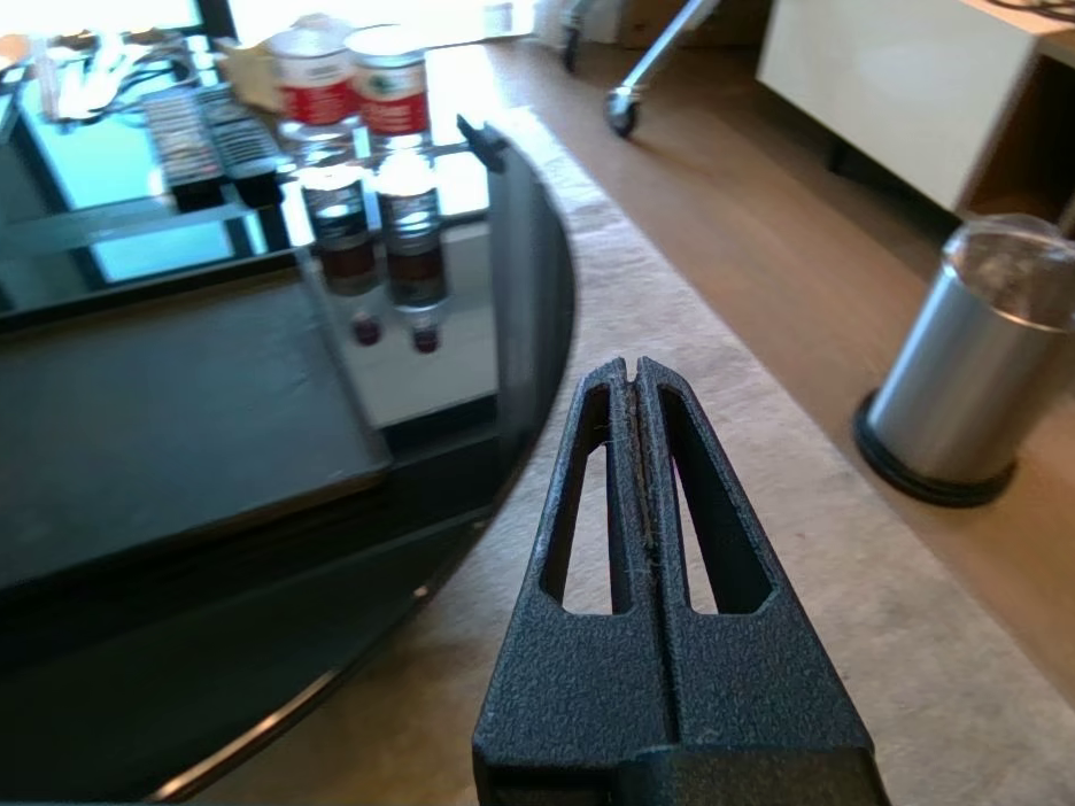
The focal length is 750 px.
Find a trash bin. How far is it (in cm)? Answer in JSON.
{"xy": [1033, 294], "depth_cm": 93.5}
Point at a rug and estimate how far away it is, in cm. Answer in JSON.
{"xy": [987, 744], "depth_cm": 80.2}
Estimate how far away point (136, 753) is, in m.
0.33
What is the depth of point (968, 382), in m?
0.90
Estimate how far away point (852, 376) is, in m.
1.19
